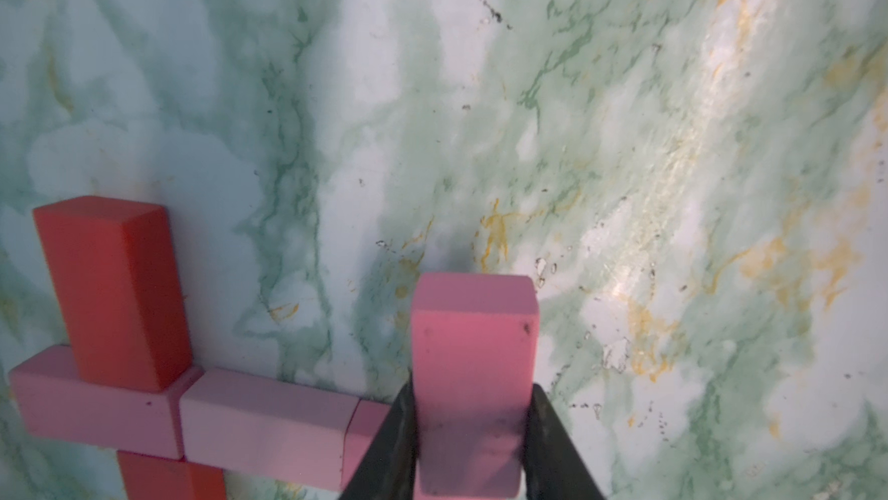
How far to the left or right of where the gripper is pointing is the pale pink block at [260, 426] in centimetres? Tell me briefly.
Estimate: 7.3 cm to the left.

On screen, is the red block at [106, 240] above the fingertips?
Yes.

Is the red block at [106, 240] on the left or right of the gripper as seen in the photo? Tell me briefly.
Should be left.

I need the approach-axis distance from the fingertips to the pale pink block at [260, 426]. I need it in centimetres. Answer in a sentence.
I'd say 1.2 cm.

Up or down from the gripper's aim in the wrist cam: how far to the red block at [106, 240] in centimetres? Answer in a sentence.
It's 3.5 cm up.

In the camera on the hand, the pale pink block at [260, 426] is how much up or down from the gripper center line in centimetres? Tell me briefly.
Should be 2.9 cm down.

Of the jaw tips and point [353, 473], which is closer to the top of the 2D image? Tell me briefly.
The jaw tips are nearer the top of the 2D image than point [353, 473].

